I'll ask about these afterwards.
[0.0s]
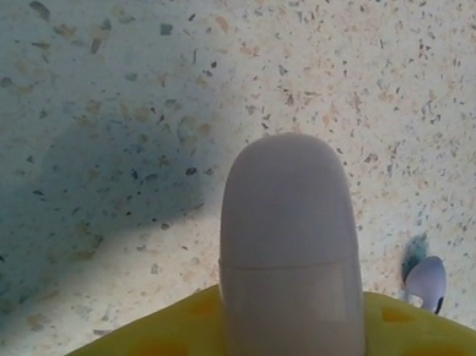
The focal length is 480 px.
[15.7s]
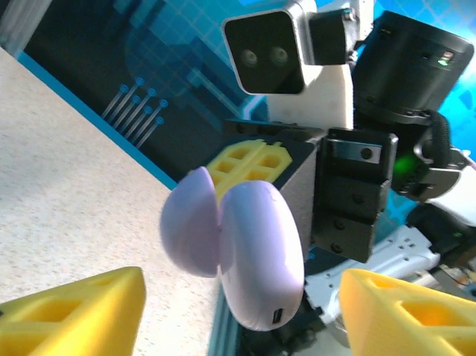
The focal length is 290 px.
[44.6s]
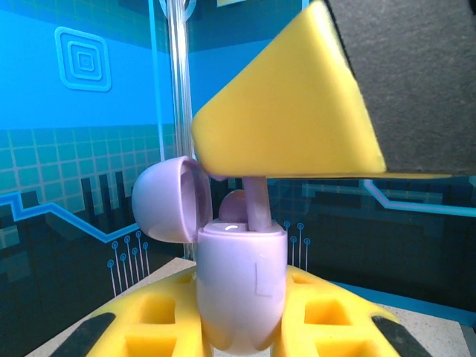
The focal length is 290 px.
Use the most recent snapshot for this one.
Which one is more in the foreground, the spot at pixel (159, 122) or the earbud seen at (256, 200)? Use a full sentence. Of the spot at pixel (159, 122) and the earbud seen at (256, 200), the one in front from the camera's view is the earbud seen at (256, 200).
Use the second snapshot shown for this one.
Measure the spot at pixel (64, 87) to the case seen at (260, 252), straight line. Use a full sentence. The actual distance between the spot at pixel (64, 87) and the case seen at (260, 252) is close to 30.8 inches.
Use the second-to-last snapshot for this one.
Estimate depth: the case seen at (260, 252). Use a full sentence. By my estimate, the case seen at (260, 252) is 3.0 inches from the camera.
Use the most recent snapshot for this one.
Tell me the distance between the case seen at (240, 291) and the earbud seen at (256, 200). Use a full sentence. Measured in 3D, the distance from the case seen at (240, 291) to the earbud seen at (256, 200) is 0.8 inches.
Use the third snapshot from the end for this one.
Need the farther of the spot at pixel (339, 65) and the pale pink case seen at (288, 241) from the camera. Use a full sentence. Depth comparison of the spot at pixel (339, 65) and the pale pink case seen at (288, 241): the farther is the spot at pixel (339, 65).
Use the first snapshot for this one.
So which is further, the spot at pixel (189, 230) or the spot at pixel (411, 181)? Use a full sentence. Comparing the spot at pixel (189, 230) with the spot at pixel (411, 181), the object at greater depth is the spot at pixel (411, 181).
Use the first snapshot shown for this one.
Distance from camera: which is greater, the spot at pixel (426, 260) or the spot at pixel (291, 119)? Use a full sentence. Of the spot at pixel (426, 260) and the spot at pixel (291, 119), the camera is farther from the spot at pixel (426, 260).
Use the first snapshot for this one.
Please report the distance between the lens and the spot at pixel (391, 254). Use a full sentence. The estimated depth of the spot at pixel (391, 254) from the camera is 6.5 inches.
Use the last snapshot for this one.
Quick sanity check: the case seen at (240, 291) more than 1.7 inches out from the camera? yes
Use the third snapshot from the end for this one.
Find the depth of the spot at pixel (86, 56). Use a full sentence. Seen from the camera, the spot at pixel (86, 56) lies at a depth of 3.9 inches.
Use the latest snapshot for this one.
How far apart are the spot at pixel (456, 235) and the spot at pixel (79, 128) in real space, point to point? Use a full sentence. distance from the spot at pixel (456, 235) to the spot at pixel (79, 128) is roughly 31.7 inches
